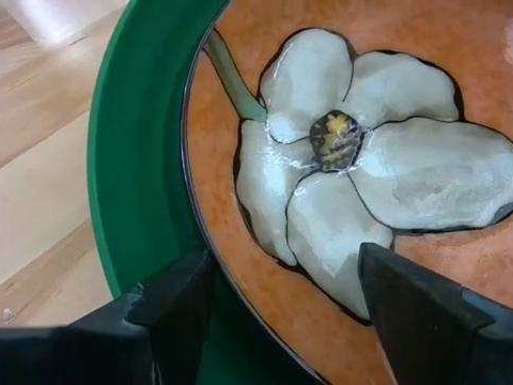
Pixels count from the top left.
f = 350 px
To point right at the cream flower, I need to shift 3cm right and 2cm up.
The brown plate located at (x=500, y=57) sits 14cm from the gripper's fingertips.
For the fingertips to be even with the cream flower, the arm must advance 4cm.
